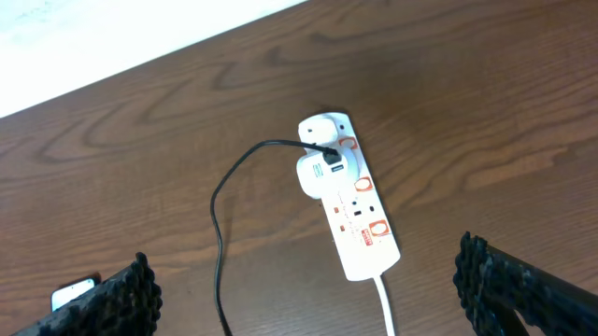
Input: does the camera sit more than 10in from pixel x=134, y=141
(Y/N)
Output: Y
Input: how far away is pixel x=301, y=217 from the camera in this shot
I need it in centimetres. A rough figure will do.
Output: 39cm
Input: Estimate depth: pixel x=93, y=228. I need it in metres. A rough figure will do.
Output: 0.45m
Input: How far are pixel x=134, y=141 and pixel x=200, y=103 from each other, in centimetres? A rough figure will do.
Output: 12cm
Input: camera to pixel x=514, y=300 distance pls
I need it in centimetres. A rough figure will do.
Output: 7cm
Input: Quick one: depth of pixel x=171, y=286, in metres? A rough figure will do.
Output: 0.40m
